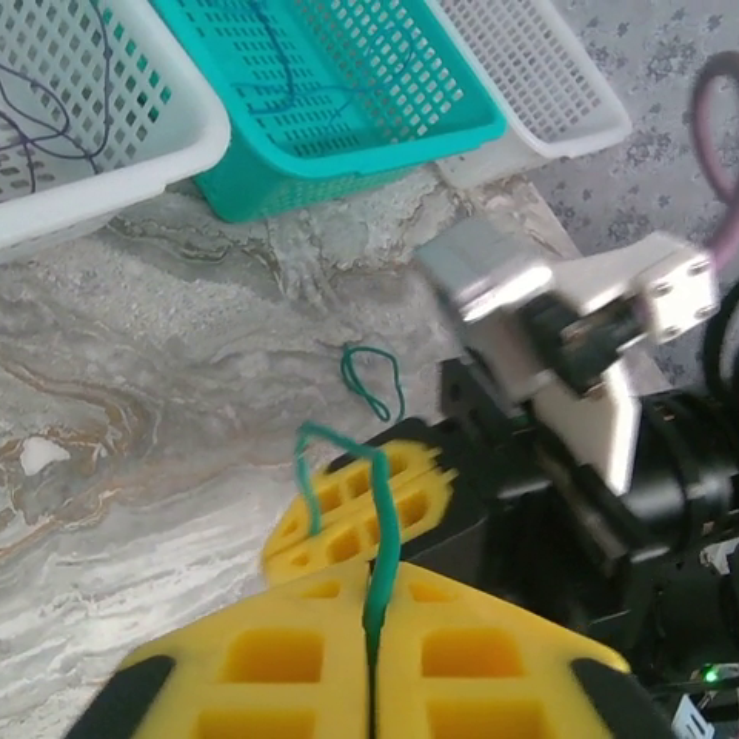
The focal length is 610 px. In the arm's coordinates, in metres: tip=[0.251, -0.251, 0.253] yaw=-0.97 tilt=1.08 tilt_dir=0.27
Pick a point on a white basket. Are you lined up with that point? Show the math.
White basket: pixel (165, 134)
Spot straight below the gripper: (89, 682)
Gap right in the image ≈ -0.035 m (as if seen from straight overhead; perspective puts the point's pixel right of the landing spot)
Gap up in the image ≈ 0.251 m
Image right, in the arm's axes = (cos(yaw), sin(yaw)) = (cos(-0.97), sin(-0.97)) = (0.565, -0.825)
Image up, in the arm's axes = (-sin(yaw), cos(yaw)) = (0.825, 0.565)
Move = gap right * image right + gap up * image up = -0.035 * (0.565, -0.825) + 0.251 * (0.825, 0.565) = (0.187, 0.171) m
New position = tip + move = (0.251, -0.251) + (0.187, 0.171) = (0.438, -0.080) m
Length of the move = sqrt(0.187^2 + 0.171^2) = 0.253 m
Lined up (within 0.02 m)? 0.253 >= 0.02, so no
